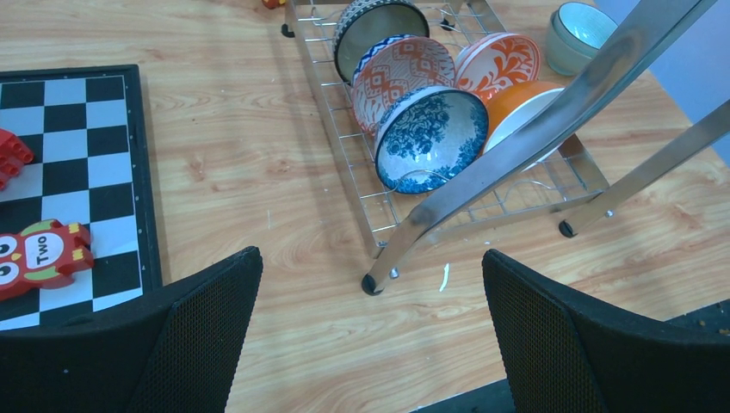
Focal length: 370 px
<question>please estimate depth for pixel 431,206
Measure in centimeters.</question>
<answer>About 24.8 cm.</answer>
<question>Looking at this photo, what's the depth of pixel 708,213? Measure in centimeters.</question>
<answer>About 52.9 cm.</answer>
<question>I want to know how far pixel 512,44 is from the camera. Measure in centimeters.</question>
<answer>About 41.5 cm.</answer>
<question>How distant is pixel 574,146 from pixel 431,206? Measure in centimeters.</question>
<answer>About 28.8 cm.</answer>
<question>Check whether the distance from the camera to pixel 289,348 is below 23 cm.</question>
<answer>Nope.</answer>
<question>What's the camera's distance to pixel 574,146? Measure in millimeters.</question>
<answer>About 440 mm.</answer>
